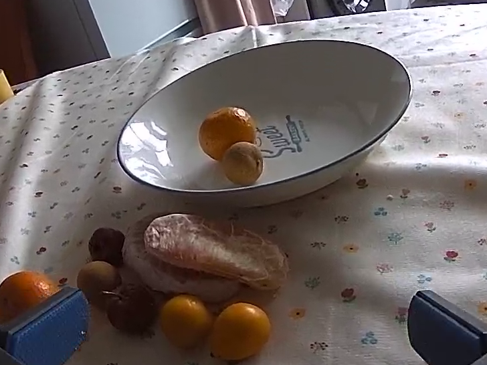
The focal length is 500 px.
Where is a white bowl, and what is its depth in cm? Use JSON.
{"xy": [366, 67], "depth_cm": 36.2}
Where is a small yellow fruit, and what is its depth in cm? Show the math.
Position in the image: (242, 162)
Edges: (230, 181), (256, 145)
Size in the image = √((256 - 230)² + (181 - 145)²) = 44 px
Physical size ≈ 2.8 cm
Depth = focal length × physical size / size in the image = 500 × 2.8 / 44 = 31.8 cm
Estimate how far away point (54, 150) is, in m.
0.46
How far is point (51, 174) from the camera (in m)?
0.42
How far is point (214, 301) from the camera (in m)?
0.24
